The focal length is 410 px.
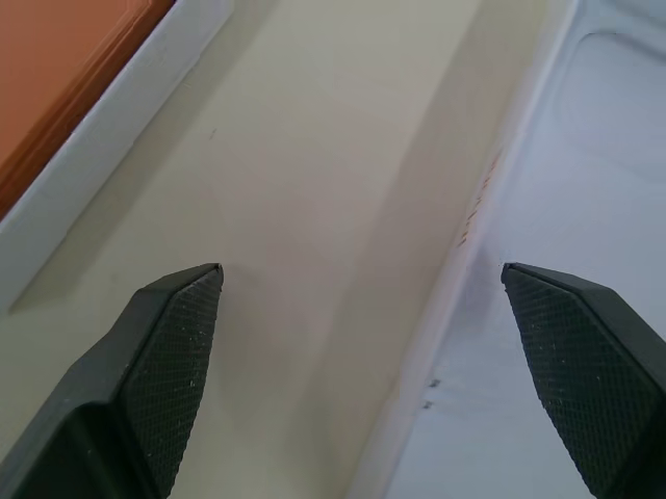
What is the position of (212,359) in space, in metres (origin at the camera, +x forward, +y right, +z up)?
(0.101, -0.029, -0.027)

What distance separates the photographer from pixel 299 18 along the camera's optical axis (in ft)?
0.419

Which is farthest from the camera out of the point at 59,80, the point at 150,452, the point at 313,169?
the point at 313,169

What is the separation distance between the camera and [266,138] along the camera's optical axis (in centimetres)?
11.7

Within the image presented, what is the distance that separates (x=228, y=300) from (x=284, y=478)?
0.147ft

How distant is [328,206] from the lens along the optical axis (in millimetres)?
115

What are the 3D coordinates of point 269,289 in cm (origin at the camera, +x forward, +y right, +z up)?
(10.7, -1.5, -1.1)

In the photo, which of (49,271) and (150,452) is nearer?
(150,452)

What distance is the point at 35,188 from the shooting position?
8.5cm

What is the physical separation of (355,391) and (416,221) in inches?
1.93

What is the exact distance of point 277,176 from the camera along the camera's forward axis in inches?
4.54

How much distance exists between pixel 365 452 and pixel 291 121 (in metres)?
0.092

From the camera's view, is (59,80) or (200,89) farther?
(200,89)

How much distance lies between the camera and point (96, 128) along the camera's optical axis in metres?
0.093

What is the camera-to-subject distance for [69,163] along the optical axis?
0.090 m

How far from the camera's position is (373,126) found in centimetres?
12.3

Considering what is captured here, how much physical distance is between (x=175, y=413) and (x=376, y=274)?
0.061m

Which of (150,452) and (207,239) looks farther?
(207,239)

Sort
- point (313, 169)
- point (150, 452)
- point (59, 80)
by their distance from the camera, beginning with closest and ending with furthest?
1. point (150, 452)
2. point (59, 80)
3. point (313, 169)

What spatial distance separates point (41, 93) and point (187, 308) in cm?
5.8

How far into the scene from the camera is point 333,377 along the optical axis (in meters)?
0.104

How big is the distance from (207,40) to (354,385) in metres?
0.105

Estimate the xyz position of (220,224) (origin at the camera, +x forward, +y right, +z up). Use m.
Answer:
(0.110, -0.029, 0.007)
